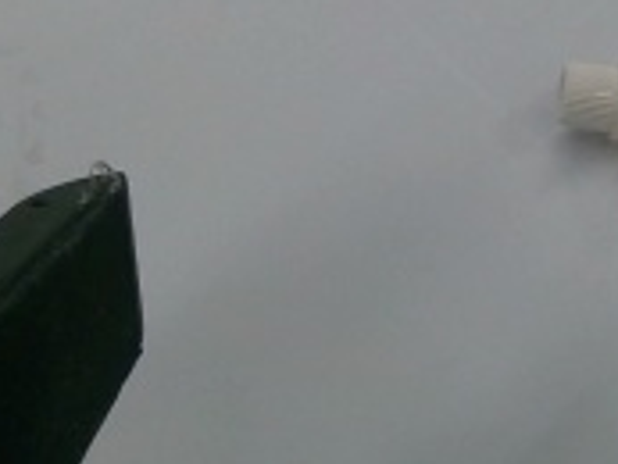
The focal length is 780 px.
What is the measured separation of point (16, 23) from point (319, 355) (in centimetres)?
21.7

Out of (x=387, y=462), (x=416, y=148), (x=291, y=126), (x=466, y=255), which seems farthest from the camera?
(x=291, y=126)

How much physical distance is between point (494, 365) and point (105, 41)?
20.3cm

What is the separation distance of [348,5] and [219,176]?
82 millimetres

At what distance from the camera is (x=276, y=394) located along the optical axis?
0.629 feet

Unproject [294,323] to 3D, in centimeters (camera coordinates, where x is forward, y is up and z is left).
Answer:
(20.2, -2.3, 0.3)

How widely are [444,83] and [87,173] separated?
4.68 inches

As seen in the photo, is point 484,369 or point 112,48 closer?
point 484,369

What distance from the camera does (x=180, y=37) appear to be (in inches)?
11.42

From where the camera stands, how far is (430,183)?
8.43 inches

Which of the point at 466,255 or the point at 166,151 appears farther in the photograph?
the point at 166,151

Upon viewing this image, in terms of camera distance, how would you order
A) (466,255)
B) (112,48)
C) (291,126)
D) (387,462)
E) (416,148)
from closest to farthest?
1. (387,462)
2. (466,255)
3. (416,148)
4. (291,126)
5. (112,48)

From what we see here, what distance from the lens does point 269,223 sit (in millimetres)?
224

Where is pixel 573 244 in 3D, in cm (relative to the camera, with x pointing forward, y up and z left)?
(18.9, -0.3, -6.6)

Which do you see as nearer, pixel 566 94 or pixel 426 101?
pixel 566 94

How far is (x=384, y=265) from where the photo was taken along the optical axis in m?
0.203

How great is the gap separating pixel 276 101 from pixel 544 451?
0.140 m

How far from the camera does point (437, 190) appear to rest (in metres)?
0.212

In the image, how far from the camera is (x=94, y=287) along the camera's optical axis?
0.088 meters

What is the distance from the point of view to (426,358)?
18.4cm

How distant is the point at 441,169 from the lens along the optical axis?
0.708 feet

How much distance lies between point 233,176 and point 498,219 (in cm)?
8.3

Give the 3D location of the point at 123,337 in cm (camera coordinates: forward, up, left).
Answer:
(9.6, -1.2, 2.2)
